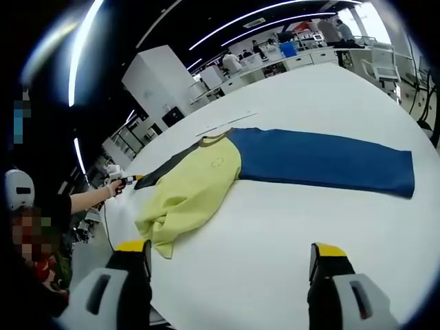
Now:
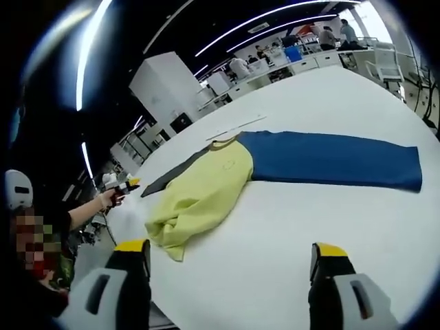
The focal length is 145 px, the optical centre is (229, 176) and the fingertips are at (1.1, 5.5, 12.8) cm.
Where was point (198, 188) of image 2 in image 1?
[187, 186]
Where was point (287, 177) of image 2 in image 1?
[275, 176]
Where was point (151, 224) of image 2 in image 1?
[141, 222]
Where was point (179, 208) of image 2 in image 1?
[168, 206]
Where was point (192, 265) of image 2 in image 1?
[182, 263]
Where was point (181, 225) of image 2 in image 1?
[169, 223]
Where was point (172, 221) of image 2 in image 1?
[161, 219]
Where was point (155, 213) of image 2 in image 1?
[145, 211]
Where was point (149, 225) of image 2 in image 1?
[139, 223]
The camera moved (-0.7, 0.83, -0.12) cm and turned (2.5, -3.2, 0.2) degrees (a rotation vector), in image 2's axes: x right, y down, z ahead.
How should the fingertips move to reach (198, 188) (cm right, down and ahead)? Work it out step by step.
Same point in image 1: (187, 186)
Lens distortion: small
Without the rotation = (187, 186) rotated by (-2.5, 3.2, -0.2) degrees = (196, 192)
Parallax in y = 192 - 188 = 4 px, too small to triangulate
Depth by eye ≈ 33.6 cm
Right of the camera ≈ -7.3 cm
Down from the camera ≈ 3.0 cm
From the fingertips = (right, down, depth) - fingertips = (-7.3, 3.0, 33.6) - (1.1, 5.5, 12.8) = (-8.4, -2.5, 20.8) cm
If I closed now, would that point be between the fingertips? no
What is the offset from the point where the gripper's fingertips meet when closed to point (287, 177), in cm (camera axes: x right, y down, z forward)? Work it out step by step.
Same point in image 1: (275, 176)
Lens distortion: small
Without the rotation = (275, 176) rotated by (-2.5, 3.2, -0.2) degrees = (284, 182)
Parallax in y = 182 - 177 = 5 px, too small to triangulate
Depth by eye ≈ 21.6 cm
Right of the camera ≈ 9.1 cm
Down from the camera ≈ 0.2 cm
From the fingertips = (right, down, depth) - fingertips = (9.1, 0.2, 21.6) - (1.1, 5.5, 12.8) = (8.0, -5.3, 8.8) cm
If I closed now, would that point be between the fingertips? no
